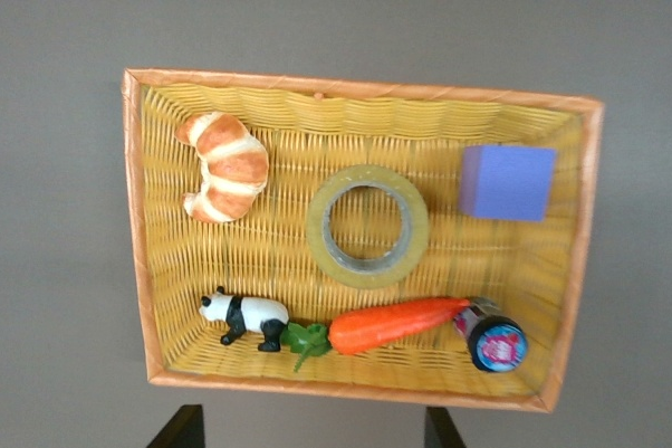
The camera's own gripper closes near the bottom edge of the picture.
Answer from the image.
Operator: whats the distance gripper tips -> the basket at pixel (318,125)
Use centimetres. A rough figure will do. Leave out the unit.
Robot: 31
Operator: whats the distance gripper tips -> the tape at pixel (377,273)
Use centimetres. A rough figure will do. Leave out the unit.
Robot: 24
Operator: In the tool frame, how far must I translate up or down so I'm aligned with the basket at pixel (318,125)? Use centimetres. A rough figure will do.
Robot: up by 18
